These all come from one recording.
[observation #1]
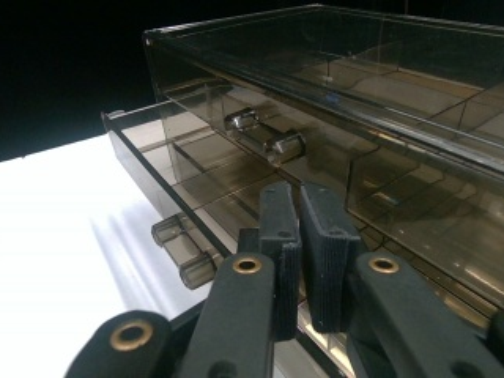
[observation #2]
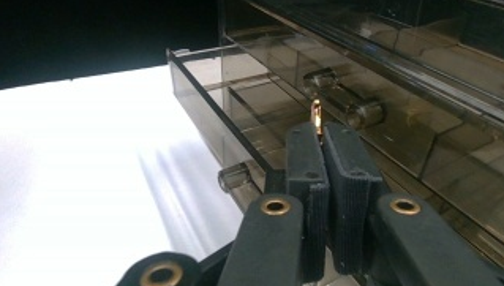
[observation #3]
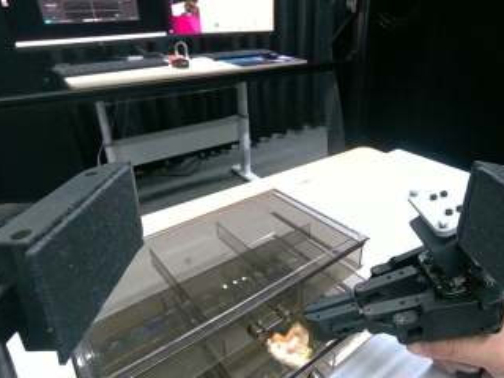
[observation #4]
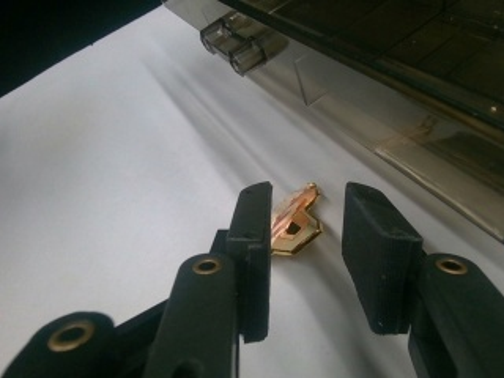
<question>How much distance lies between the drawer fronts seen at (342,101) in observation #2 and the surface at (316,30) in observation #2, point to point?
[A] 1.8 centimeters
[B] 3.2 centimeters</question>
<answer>B</answer>
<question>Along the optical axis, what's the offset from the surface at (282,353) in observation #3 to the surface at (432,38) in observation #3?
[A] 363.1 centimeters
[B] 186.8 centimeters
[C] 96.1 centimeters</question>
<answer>C</answer>
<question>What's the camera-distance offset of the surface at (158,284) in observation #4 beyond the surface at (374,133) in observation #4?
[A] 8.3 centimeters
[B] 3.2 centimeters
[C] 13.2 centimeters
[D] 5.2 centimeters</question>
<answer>D</answer>
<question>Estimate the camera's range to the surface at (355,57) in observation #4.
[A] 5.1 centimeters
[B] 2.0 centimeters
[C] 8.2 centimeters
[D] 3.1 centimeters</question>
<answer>C</answer>
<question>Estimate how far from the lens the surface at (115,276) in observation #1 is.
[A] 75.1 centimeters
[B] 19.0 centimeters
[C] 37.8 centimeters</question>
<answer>B</answer>
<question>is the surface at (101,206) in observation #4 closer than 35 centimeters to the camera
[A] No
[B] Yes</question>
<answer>B</answer>
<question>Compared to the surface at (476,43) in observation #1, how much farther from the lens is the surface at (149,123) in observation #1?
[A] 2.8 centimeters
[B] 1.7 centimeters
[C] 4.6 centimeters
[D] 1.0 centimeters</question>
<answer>C</answer>
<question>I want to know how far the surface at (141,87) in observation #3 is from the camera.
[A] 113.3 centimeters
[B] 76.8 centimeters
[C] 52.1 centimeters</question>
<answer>A</answer>
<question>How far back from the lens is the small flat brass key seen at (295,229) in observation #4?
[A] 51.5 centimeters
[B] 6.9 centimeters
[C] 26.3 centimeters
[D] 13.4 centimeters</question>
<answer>D</answer>
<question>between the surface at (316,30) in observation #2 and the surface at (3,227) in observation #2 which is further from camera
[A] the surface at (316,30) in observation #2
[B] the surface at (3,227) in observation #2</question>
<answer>B</answer>
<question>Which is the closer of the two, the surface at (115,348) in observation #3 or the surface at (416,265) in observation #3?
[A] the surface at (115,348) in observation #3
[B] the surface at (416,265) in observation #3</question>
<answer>A</answer>
